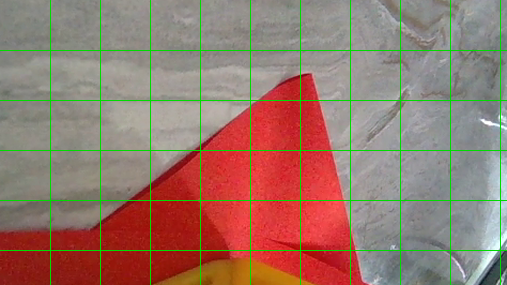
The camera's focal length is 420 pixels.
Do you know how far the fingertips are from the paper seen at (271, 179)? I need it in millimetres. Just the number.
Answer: 25
